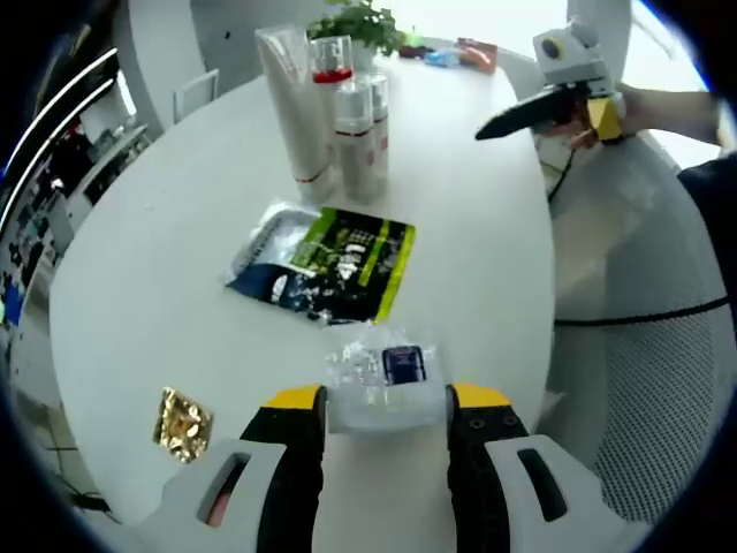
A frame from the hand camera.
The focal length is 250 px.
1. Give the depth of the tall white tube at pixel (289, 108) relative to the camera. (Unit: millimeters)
Around 158mm
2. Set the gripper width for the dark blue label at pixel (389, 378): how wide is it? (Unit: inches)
Around 0.9in
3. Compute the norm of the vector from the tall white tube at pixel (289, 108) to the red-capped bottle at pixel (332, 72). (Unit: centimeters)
Around 6.5cm
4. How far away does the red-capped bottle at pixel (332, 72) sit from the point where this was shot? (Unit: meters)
Around 0.171m
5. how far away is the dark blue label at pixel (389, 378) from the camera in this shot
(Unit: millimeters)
Around 124mm
